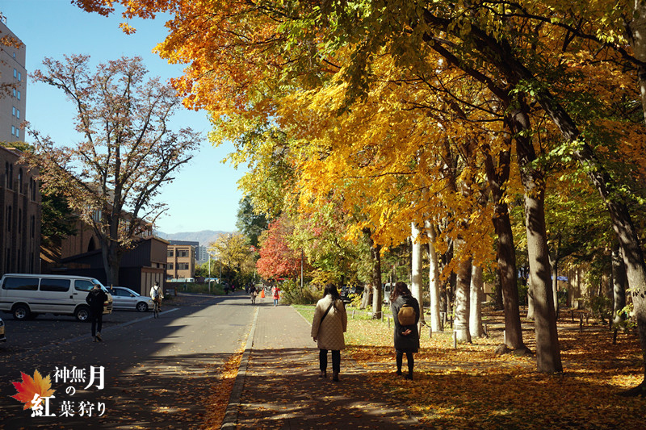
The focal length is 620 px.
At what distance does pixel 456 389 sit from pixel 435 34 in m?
6.90

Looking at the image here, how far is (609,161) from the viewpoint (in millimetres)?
9086

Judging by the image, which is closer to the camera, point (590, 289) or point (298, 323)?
point (298, 323)

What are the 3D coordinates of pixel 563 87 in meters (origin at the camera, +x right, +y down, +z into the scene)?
(4.13, -2.19, 10.72)

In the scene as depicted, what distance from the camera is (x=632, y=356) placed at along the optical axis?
15.3 metres

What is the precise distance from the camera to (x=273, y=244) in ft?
190

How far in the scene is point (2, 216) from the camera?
45.3 metres

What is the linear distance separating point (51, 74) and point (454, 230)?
34.2 metres

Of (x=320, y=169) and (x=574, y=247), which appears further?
(x=574, y=247)

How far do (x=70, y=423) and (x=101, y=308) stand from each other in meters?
11.9

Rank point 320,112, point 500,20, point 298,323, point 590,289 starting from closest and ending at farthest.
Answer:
1. point 500,20
2. point 320,112
3. point 298,323
4. point 590,289

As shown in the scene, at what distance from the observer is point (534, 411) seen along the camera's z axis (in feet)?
27.7

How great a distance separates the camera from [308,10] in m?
9.92

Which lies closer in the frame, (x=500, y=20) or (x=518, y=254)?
(x=500, y=20)

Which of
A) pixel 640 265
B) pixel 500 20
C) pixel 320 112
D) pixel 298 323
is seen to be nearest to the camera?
pixel 640 265

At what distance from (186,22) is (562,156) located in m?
7.27

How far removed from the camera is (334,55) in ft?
41.7

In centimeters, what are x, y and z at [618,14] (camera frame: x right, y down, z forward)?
(413, -279, 870)

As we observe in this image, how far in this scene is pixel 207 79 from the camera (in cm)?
1378

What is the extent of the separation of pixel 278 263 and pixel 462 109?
43.9 m

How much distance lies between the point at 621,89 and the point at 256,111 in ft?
28.3

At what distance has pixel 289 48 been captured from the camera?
34.1 ft

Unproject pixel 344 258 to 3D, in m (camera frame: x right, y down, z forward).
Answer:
(1.36, 2.76, 39.56)
